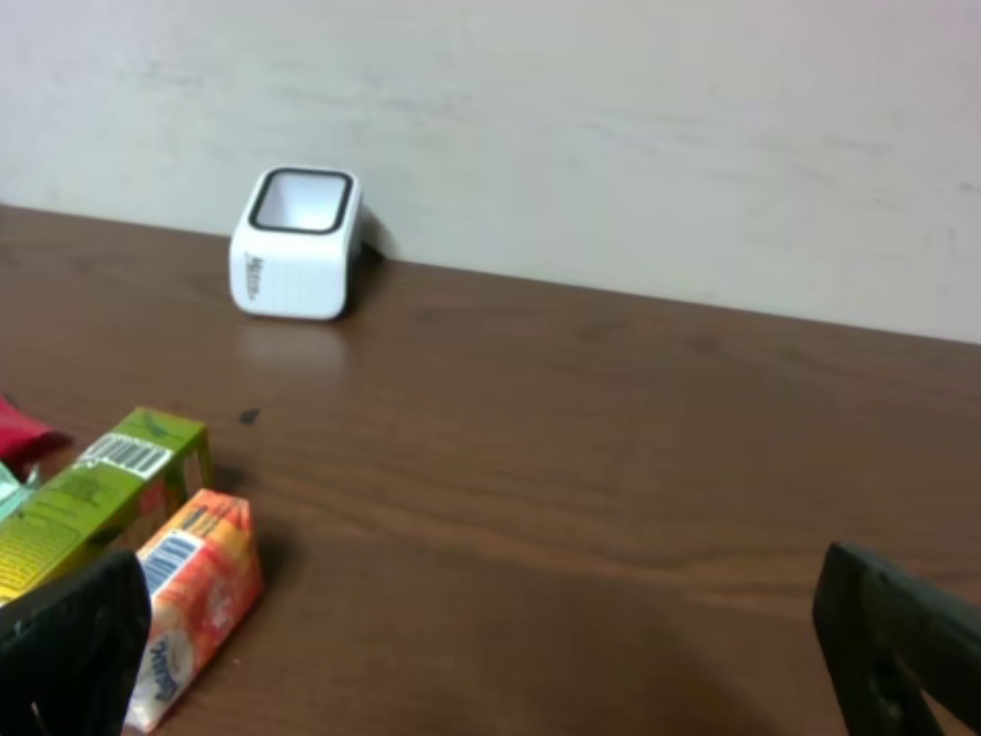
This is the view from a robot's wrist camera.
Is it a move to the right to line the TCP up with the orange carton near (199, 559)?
no
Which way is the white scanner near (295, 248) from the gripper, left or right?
Looks like left.
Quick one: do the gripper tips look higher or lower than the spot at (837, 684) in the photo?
The gripper tips are higher in the photo.
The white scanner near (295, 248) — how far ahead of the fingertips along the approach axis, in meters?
Around 0.404 m forward.
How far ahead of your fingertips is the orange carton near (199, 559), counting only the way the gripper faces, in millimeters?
Roughly 116 mm.
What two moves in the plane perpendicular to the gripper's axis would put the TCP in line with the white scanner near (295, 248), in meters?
The sideways and vertical offset from the gripper's axis to the white scanner near (295, 248) is 0.132 m left and 0.052 m down.
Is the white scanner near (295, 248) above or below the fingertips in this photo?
The white scanner near (295, 248) appears above the fingertips in the photo.
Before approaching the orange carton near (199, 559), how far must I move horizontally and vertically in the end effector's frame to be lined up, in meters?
It's 0.100 m left and 0.092 m down in the gripper's frame.
